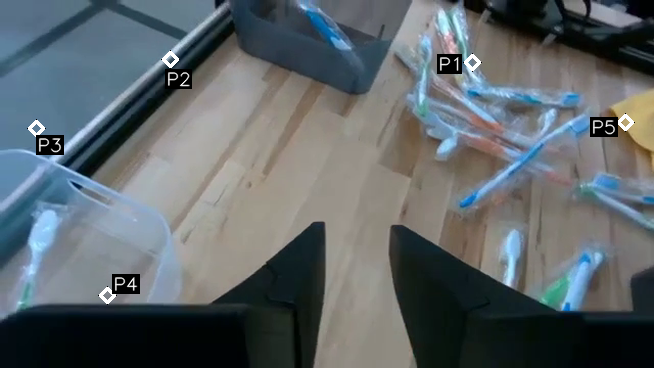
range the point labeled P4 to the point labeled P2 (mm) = 253
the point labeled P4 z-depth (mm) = 252
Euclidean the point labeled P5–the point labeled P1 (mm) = 220
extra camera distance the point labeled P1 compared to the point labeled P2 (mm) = 100
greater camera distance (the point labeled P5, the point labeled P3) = point labeled P3
